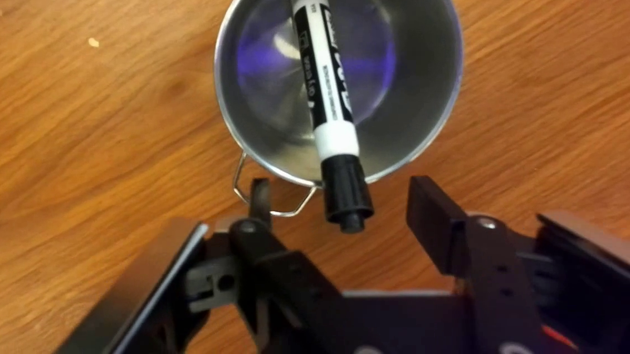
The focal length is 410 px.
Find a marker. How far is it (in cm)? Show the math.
Location: (326, 76)
Edges: (310, 111), (349, 103)
Size in the image = √((349 − 310)² + (111 − 103)²) = 40 px
Physical size ≈ 1.6 cm
Distance = focal length × physical size / size in the image = 410 × 1.6 / 40 = 16.4 cm
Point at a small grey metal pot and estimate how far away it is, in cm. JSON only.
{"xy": [426, 43], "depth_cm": 17.6}
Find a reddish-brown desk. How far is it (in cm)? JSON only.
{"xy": [56, 131], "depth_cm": 23.5}
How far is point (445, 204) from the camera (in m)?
0.14
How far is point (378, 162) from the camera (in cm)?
18.5
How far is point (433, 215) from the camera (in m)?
0.15
